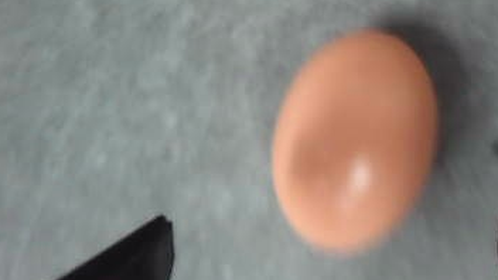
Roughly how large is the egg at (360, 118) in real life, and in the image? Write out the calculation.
Physical size ≈ 5.9 cm
Edge pixels: (322, 247), (386, 35)
Size in the image = √((386 − 322)² + (247 − 35)²) = 221 px
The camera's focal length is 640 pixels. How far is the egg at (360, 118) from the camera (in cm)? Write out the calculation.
Distance = focal length × physical size / size in the image = 640 × 5.9 / 221 = 17.1 cm
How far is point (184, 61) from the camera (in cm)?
21.1
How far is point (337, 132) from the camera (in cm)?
16.4
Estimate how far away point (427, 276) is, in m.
0.18
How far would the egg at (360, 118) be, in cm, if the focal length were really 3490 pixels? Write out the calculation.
Distance = focal length × physical size / size in the image = 3490 × 5.9 / 221 = 93.2 cm
